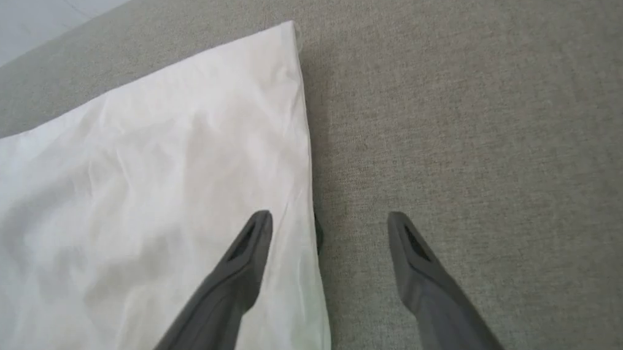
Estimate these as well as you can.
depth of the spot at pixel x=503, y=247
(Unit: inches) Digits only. 5.3
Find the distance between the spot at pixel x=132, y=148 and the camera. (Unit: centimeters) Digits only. 21.2
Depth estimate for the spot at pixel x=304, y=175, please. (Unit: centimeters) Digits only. 16.6
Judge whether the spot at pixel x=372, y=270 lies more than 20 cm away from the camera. no
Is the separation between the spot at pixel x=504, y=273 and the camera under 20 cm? yes
